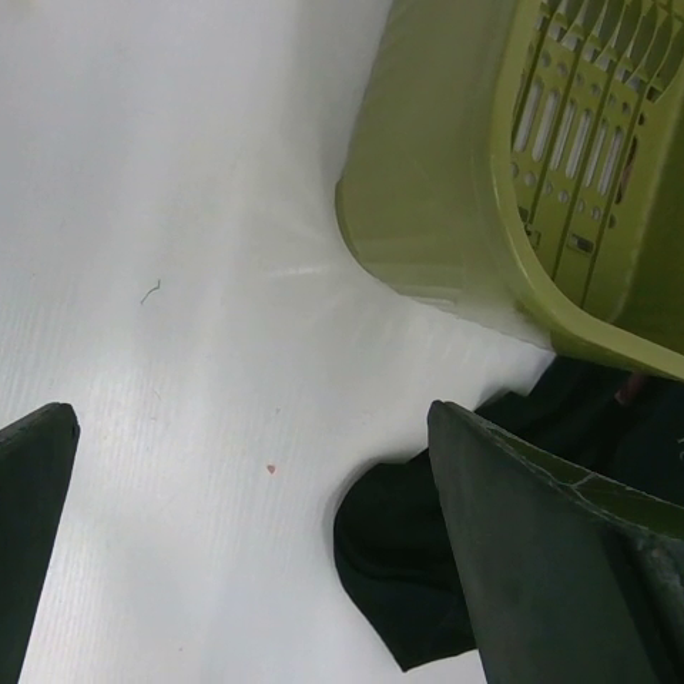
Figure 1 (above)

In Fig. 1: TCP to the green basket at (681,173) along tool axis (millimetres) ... 284
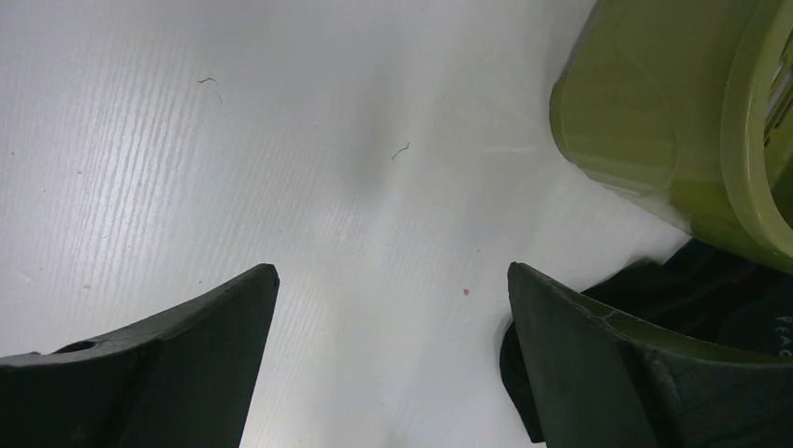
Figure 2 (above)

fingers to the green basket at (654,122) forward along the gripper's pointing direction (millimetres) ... 93
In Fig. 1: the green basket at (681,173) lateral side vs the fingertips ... right
